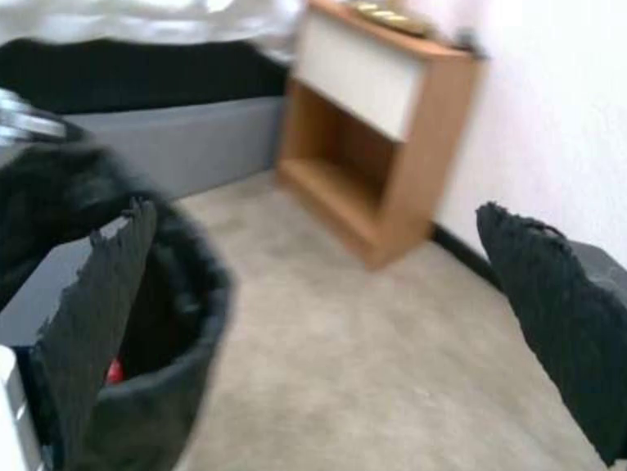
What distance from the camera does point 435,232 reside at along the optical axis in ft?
4.18

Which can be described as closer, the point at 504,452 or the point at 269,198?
the point at 504,452

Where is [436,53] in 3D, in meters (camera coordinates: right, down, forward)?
(0.272, -0.304, 0.897)

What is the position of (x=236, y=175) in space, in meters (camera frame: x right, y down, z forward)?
(-0.233, -0.136, 1.195)

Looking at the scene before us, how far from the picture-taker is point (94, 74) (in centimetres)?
80.5

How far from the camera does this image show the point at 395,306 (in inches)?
39.20

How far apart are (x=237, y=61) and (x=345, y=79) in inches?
11.70

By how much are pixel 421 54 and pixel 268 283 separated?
510 millimetres

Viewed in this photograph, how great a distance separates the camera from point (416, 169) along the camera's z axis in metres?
1.04

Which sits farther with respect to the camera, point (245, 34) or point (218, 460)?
point (245, 34)

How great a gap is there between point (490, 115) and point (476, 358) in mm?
511

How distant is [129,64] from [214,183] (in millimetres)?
353

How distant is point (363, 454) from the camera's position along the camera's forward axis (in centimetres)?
68.8

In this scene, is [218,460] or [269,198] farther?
[269,198]

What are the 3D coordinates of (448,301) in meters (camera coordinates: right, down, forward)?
(0.350, 0.127, 1.075)

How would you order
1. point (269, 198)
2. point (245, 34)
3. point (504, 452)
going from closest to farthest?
point (504, 452), point (245, 34), point (269, 198)

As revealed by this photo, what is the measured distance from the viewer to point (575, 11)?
0.97 metres

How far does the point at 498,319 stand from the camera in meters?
1.07

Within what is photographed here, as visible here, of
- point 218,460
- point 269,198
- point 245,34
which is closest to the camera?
point 218,460

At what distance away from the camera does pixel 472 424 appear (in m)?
0.80

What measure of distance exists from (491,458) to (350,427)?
10.47 inches

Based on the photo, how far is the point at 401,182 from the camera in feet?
3.28

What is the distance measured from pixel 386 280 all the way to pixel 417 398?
29.7 cm
